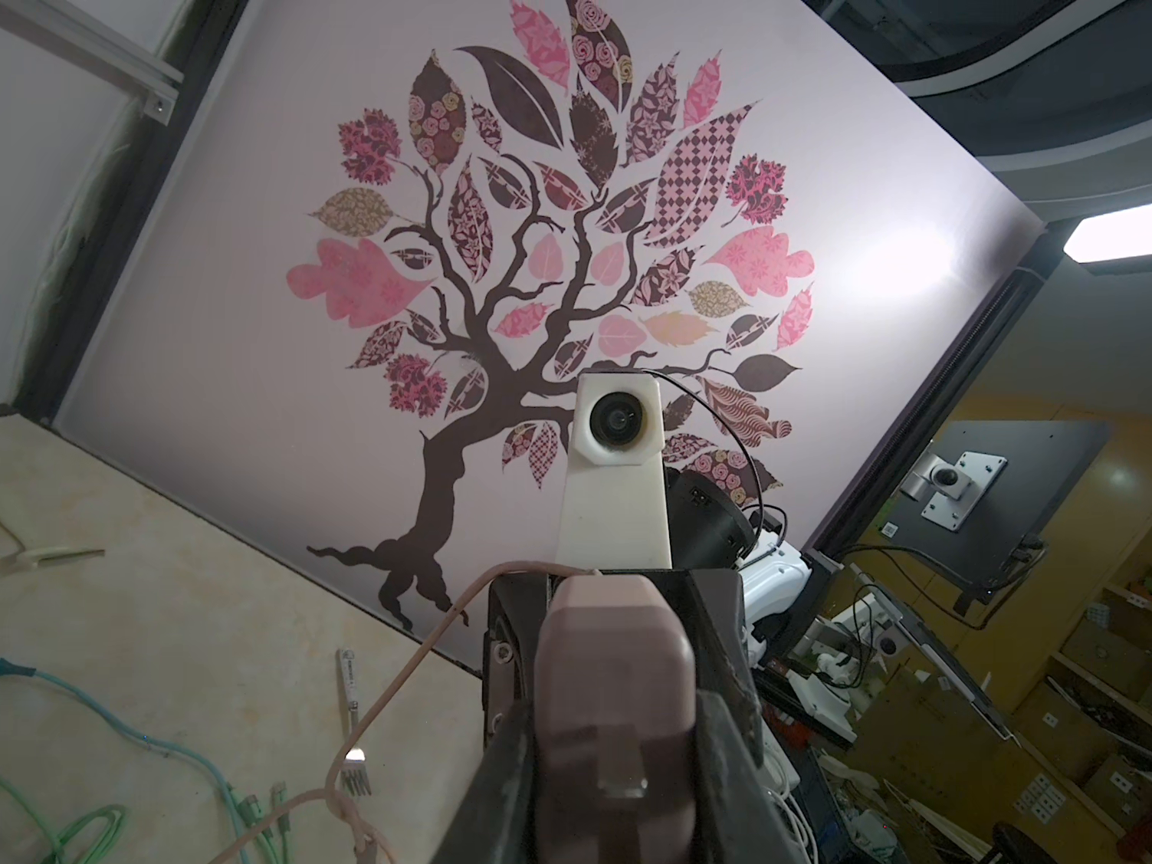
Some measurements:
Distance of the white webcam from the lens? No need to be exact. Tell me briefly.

21 centimetres or so.

